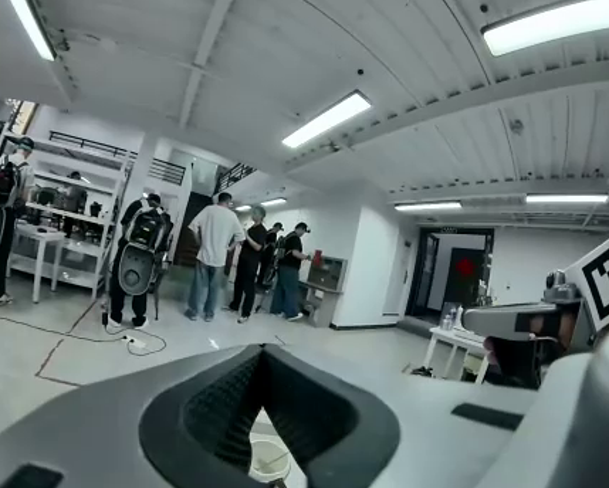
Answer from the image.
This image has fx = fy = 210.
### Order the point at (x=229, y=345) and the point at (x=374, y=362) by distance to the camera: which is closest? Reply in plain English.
I'd say the point at (x=229, y=345).

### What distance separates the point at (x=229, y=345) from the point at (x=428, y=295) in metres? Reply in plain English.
Just about 5.61 m.

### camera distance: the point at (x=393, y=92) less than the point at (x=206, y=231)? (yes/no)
Yes.

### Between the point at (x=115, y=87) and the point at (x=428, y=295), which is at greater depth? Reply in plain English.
The point at (x=428, y=295), by depth.

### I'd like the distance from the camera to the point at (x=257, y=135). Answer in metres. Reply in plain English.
3.10 m or so.

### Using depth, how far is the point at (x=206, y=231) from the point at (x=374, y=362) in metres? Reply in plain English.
About 2.83 m apart.

